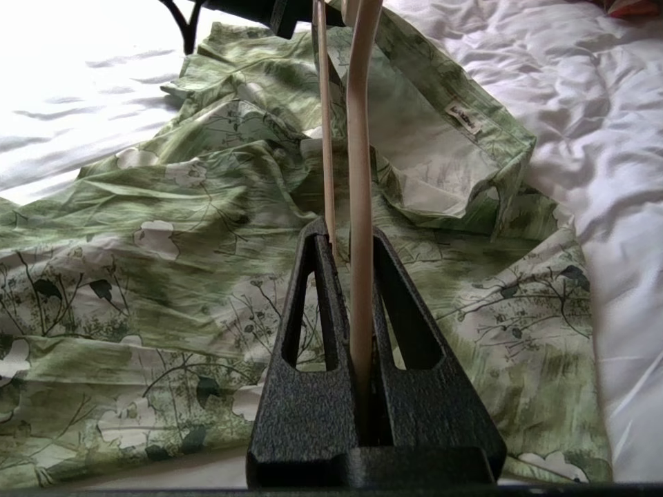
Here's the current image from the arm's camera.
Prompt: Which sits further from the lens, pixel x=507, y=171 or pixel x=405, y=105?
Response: Pixel x=405, y=105.

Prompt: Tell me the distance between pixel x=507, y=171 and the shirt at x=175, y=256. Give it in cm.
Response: 32.0 centimetres.

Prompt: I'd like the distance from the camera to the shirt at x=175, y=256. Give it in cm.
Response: 41.2 centimetres.

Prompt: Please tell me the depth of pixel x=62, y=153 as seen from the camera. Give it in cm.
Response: 51.3 centimetres.

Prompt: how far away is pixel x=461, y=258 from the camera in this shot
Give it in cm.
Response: 42.3 centimetres.

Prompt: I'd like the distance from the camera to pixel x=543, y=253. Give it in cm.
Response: 40.2 centimetres.

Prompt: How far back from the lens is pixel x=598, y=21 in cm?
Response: 65.0 centimetres.

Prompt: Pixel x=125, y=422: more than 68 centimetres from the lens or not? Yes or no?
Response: No.

